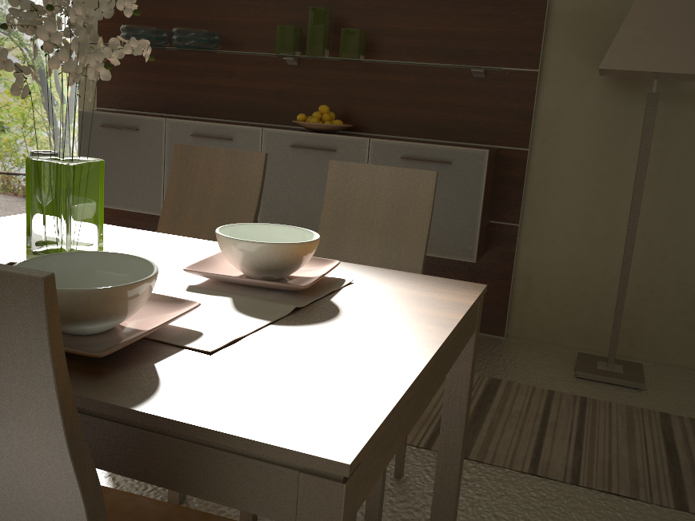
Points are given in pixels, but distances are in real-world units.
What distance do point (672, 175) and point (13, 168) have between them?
4344 millimetres

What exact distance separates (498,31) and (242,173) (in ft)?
6.34

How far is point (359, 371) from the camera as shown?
1114mm

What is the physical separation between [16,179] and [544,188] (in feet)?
12.2

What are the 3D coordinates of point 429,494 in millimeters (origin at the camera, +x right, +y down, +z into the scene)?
(263, 746, 2283)

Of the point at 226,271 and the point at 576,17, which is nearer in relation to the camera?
the point at 226,271

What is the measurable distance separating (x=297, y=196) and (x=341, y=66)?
0.80 m

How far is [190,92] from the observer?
4.34m

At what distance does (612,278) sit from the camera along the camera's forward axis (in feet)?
12.2

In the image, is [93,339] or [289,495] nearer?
[289,495]

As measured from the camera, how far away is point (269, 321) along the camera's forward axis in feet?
4.29

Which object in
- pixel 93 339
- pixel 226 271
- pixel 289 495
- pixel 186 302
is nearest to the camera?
pixel 289 495

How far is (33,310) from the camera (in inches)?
26.7

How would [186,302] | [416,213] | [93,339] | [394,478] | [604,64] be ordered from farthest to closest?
1. [604,64]
2. [394,478]
3. [416,213]
4. [186,302]
5. [93,339]

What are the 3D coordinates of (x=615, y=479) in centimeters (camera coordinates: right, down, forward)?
(92, 76, 246)

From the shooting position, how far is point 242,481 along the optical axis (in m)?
0.89

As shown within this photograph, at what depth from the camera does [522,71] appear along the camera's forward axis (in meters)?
3.65

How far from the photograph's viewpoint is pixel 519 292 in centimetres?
391

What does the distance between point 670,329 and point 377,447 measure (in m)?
3.16

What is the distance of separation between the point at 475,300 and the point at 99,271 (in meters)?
0.80

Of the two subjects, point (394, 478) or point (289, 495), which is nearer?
point (289, 495)

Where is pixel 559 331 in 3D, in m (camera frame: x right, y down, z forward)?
(1.15, 0.39, 3.87)

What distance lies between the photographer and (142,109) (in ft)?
14.7
